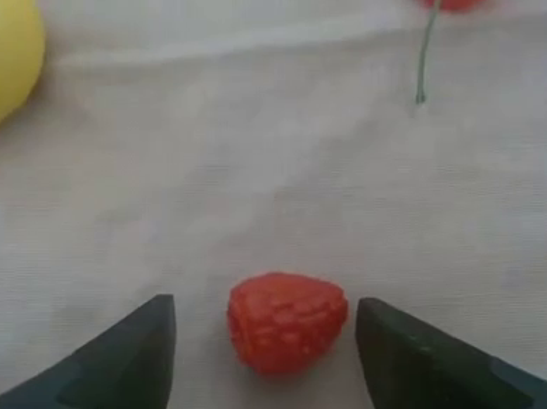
TCP centering move for the small red bumpy toy raspberry at column 287, row 321: Right by 3 millimeters and up by 4 millimeters.
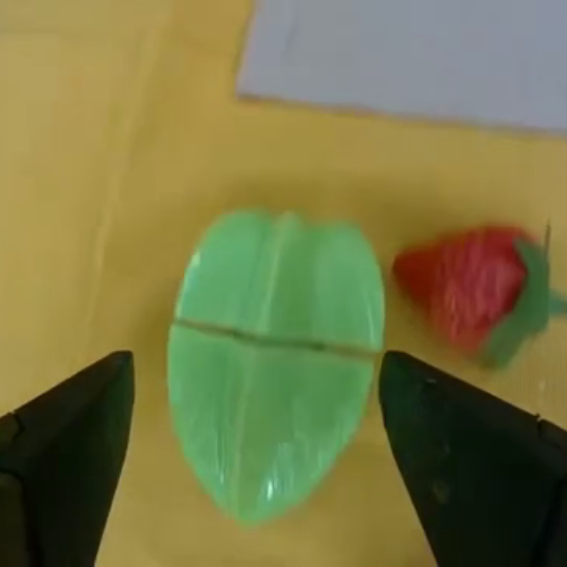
TCP centering move for the red toy strawberry at column 473, row 292: Right by 49 millimeters and up by 15 millimeters.
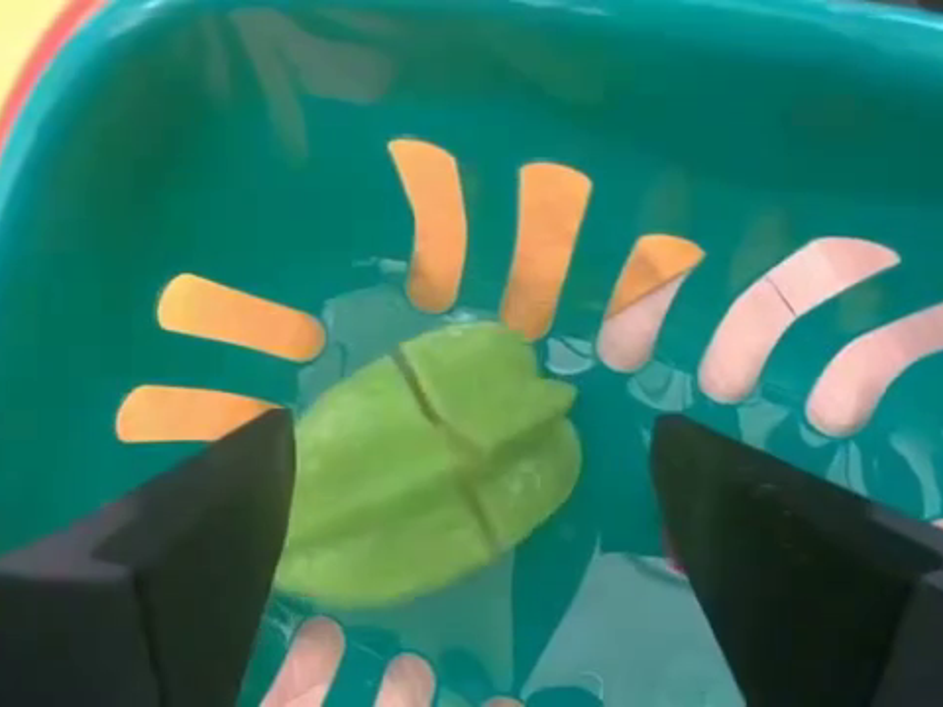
TCP centering move for the green toy vegetable at column 435, row 464: Left by 5 millimeters and down by 22 millimeters.
